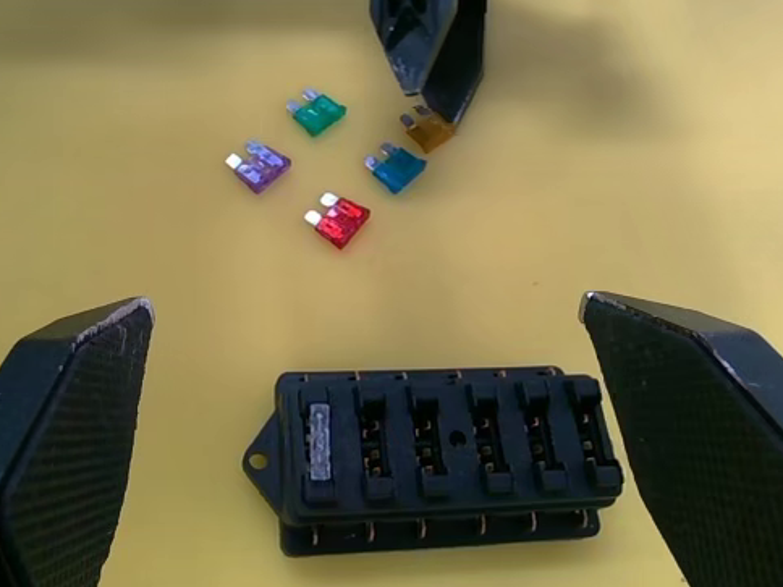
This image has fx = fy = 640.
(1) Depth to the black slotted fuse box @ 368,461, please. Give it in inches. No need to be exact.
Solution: The depth is 7 in.
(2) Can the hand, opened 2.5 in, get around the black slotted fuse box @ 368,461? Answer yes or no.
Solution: yes
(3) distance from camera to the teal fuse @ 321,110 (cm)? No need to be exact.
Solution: It's 24 cm away.
